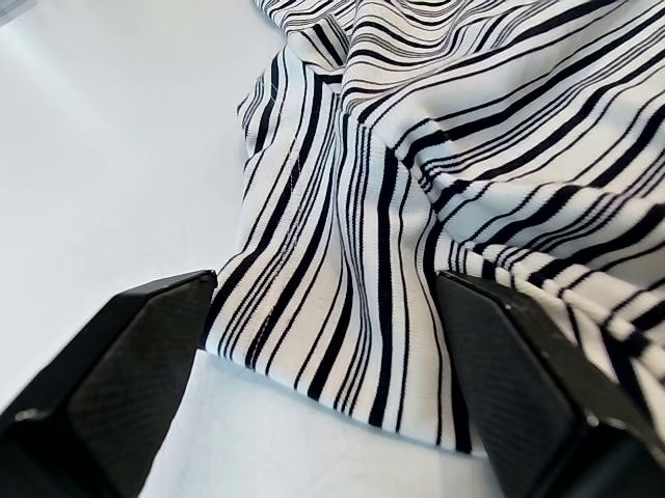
> The point at (200, 163): how much farther than the point at (233, 458) in metres?
0.067
> Need depth of the point at (536, 215) from the camera. Answer in metres.
0.092
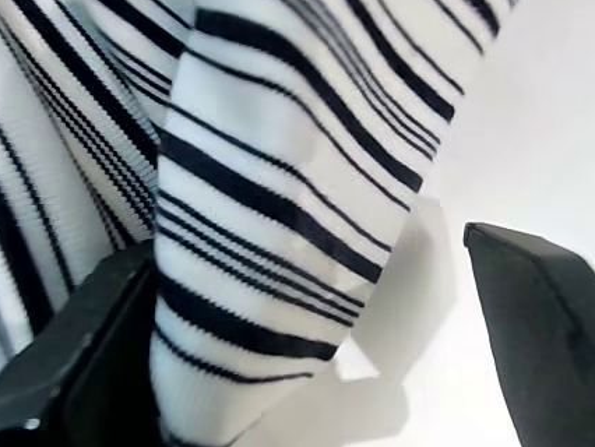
> Need depth of the point at (284, 132) from the camera. Answer in metres.
0.066
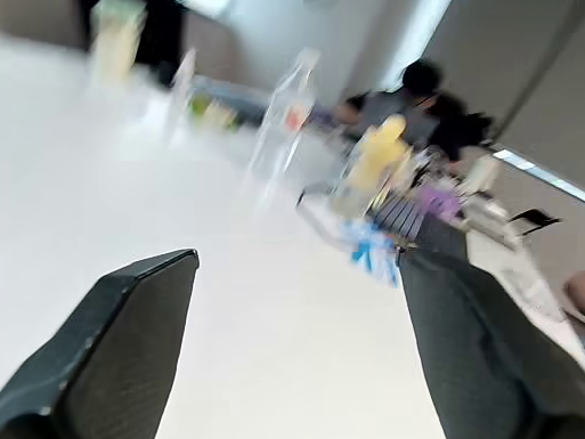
> Need depth of the point at (282, 137) from the camera. Answer in metres.
0.624
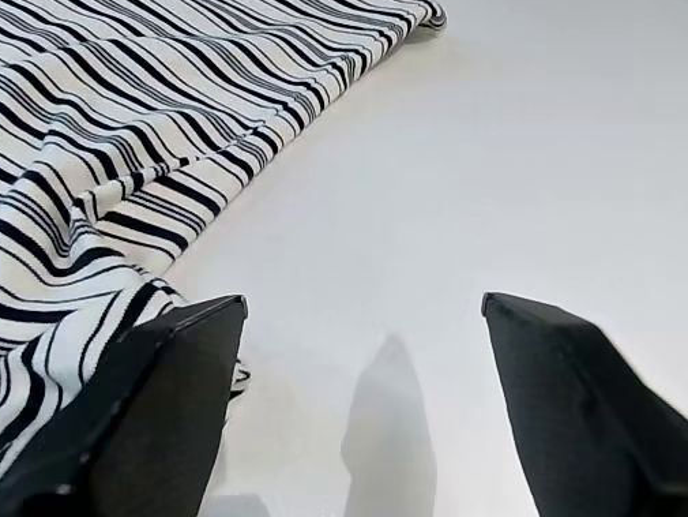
> Need depth of the point at (18, 414) from the camera. Answer in metres.
0.103
